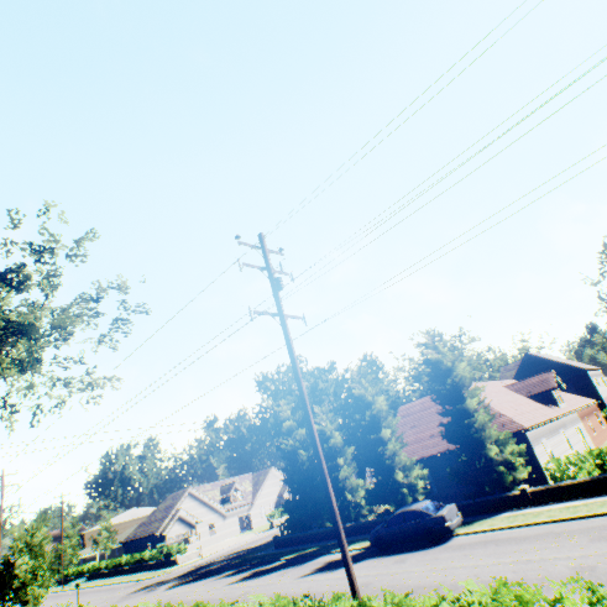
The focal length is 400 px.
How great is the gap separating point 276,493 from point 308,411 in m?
60.1

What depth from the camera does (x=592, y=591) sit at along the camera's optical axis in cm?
526

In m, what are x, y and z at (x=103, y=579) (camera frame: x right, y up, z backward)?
(-24.92, -34.50, -50.14)

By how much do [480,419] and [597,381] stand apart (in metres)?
38.1

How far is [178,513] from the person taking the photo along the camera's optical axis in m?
51.1

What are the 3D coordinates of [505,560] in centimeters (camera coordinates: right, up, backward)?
(687, -878, -1345)

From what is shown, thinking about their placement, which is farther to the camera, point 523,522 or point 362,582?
point 523,522

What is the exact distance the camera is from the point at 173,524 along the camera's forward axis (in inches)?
1993

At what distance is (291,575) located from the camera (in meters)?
21.0

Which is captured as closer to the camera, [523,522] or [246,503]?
[523,522]

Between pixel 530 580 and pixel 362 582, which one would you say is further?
pixel 362 582

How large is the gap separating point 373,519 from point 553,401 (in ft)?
61.4

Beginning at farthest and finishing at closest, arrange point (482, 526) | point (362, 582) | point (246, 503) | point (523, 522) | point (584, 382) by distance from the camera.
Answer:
point (246, 503)
point (584, 382)
point (482, 526)
point (523, 522)
point (362, 582)

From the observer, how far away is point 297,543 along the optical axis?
3005 cm

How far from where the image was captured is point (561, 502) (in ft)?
60.7

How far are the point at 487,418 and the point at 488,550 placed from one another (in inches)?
373

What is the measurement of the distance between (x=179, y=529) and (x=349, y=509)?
3303 centimetres

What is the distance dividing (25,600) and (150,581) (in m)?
14.7

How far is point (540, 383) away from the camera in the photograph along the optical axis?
111 ft

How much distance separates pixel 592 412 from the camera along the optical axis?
39.0 meters

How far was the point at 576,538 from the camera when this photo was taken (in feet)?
44.2

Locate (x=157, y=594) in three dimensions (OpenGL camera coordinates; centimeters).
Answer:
(-1005, -2015, -2775)

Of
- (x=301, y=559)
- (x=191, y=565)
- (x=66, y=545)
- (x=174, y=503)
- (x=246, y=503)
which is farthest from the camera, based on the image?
(x=66, y=545)
